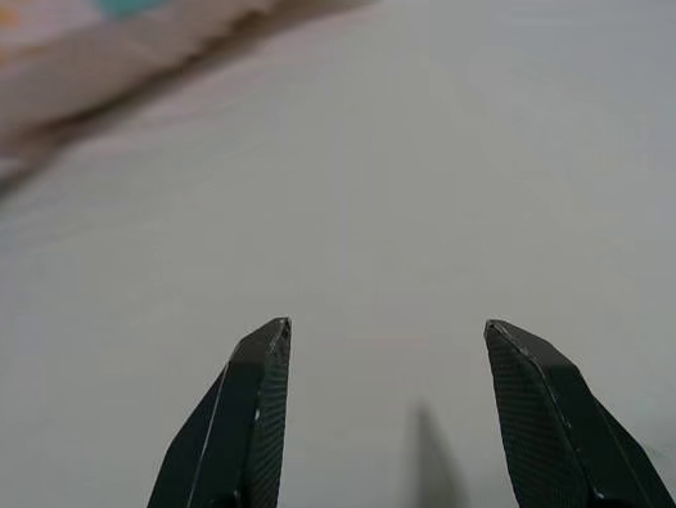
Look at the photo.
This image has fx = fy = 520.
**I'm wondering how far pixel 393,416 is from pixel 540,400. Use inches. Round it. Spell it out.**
three inches

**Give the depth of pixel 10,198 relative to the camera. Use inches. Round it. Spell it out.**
ten inches

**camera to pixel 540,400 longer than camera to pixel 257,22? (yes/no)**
no

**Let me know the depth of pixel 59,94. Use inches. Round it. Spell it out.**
ten inches

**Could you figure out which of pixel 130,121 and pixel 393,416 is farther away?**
pixel 130,121

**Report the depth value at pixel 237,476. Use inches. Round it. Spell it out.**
three inches

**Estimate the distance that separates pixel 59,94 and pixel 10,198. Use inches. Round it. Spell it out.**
two inches

